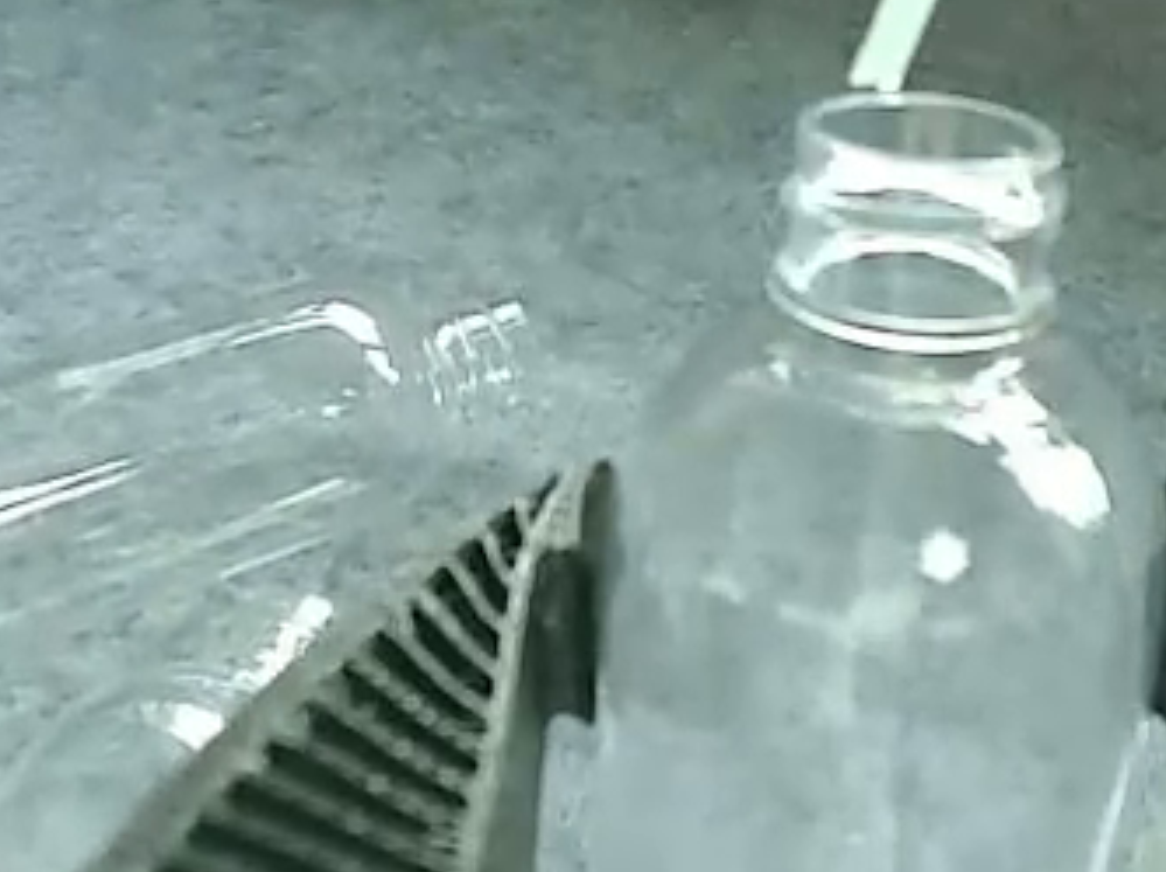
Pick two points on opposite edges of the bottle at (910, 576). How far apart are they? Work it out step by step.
Actual size ≈ 3.9 cm
Opposite edges: (609, 557), (1147, 592)
Size in pixels = √((1147 − 609)² + (592 − 557)²) = 539 px
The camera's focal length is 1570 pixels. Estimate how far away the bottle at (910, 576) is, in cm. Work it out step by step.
Distance from the camera = focal length × actual size / size in pixels = 1570 × 3.9 / 539 = 11.4 cm
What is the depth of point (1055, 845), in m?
0.109
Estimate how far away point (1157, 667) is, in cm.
11.5
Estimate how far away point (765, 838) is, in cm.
11.0
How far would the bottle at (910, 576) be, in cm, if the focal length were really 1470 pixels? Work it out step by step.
Distance from the camera = focal length × actual size / size in pixels = 1470 × 3.9 / 539 = 10.6 cm
